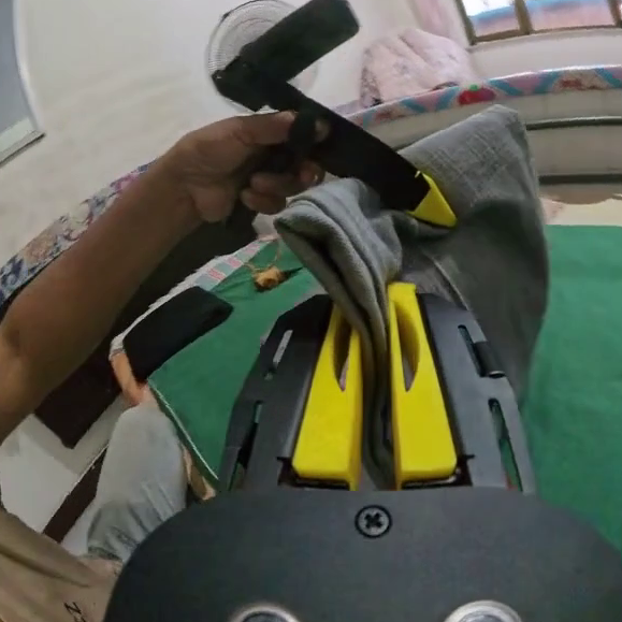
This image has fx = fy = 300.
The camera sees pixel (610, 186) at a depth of 69 cm.
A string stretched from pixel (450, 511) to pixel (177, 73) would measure 197 cm.
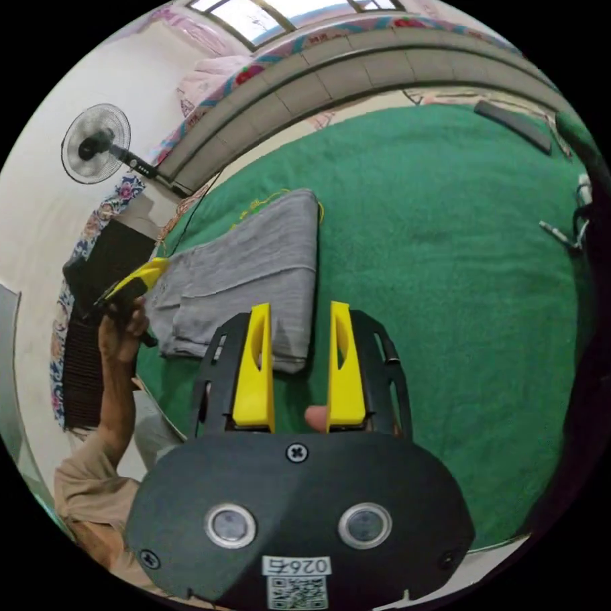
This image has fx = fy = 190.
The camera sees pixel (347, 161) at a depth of 29 cm.
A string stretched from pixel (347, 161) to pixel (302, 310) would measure 29 cm.
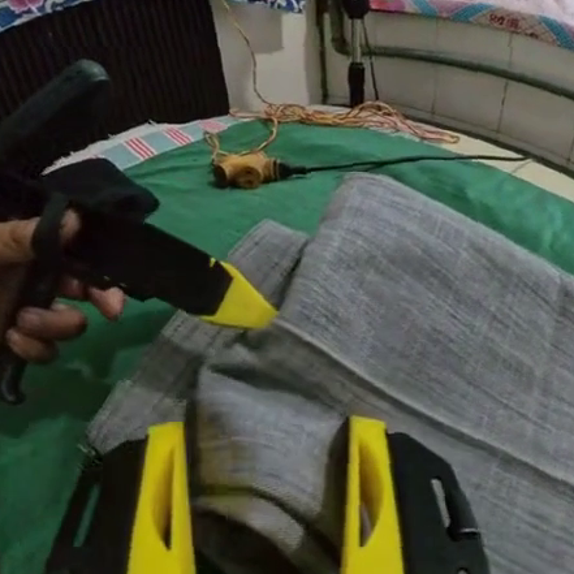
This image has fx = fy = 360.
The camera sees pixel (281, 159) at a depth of 69 cm.
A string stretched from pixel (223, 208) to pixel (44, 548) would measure 48 cm.
